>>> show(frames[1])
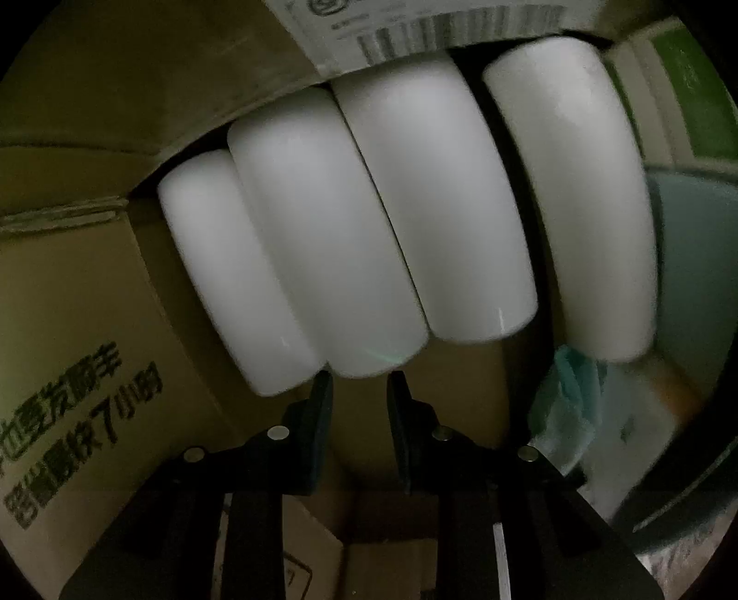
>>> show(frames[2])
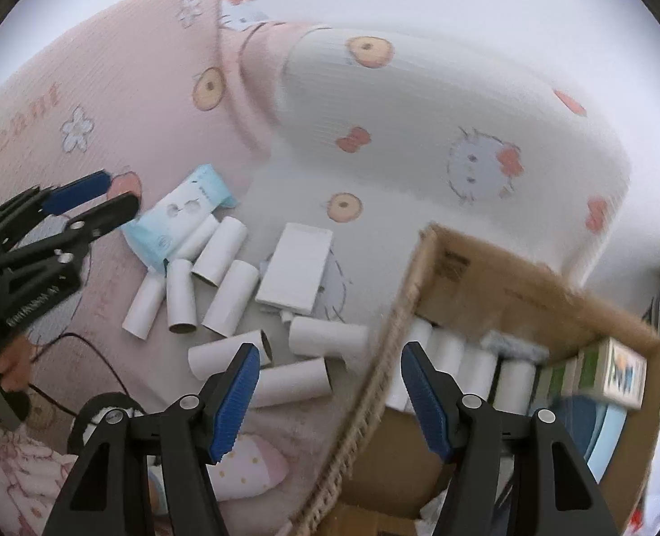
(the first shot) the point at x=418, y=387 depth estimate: 146 mm
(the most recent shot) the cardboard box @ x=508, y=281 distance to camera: 170 mm
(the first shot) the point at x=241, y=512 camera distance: 44 mm
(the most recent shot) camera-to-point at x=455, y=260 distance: 182 mm
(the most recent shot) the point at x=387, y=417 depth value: 270 mm
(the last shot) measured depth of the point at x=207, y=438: 61 mm
